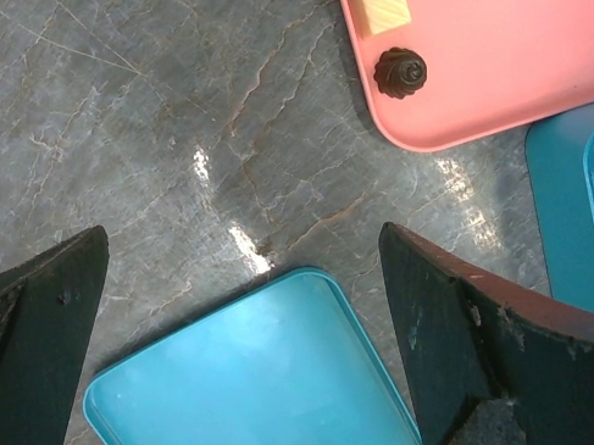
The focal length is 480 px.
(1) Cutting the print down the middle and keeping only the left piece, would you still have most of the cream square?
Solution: no
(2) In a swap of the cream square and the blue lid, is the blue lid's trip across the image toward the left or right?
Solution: right
